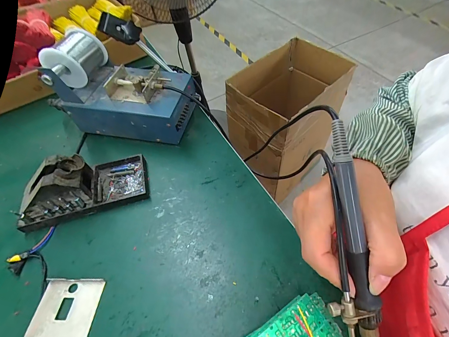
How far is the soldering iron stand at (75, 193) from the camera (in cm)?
34.2
